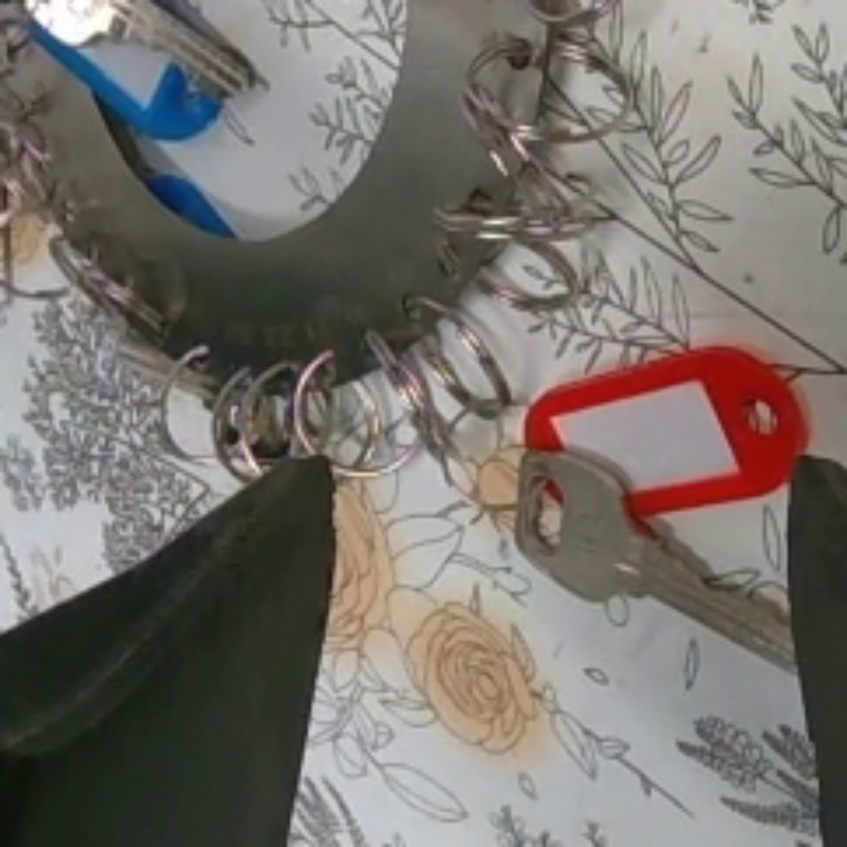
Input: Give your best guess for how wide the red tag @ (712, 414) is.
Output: 2.2 centimetres
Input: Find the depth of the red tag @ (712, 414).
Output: 19.1 centimetres
